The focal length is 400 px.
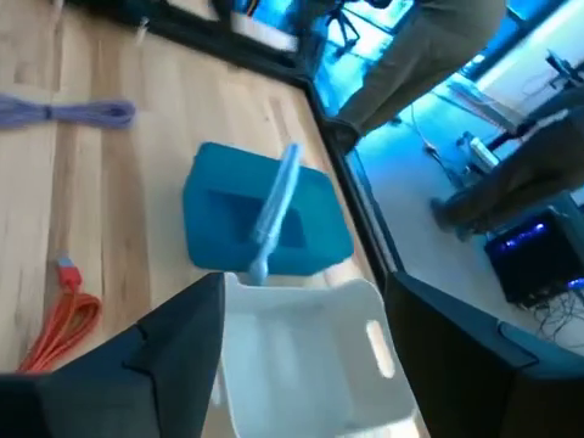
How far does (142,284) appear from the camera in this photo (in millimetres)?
364

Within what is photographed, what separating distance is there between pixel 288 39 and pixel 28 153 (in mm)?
615

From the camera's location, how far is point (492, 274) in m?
2.836

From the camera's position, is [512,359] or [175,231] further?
[175,231]

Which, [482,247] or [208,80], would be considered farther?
[482,247]

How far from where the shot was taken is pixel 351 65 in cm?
354.0

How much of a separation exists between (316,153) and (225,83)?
0.188 m

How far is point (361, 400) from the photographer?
1.328 feet

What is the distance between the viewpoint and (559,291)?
2.541 m

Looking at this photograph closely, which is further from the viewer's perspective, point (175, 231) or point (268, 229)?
point (175, 231)

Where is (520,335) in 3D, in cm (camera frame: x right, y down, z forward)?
(4.0, 2.0, 7.1)

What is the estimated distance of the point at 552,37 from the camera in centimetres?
450.5

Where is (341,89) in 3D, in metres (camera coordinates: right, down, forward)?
(0.385, -1.026, 3.136)

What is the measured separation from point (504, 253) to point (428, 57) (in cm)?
152.7

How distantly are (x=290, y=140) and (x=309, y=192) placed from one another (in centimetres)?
14.9

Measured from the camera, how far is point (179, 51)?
1.983 feet

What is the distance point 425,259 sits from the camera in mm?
2428
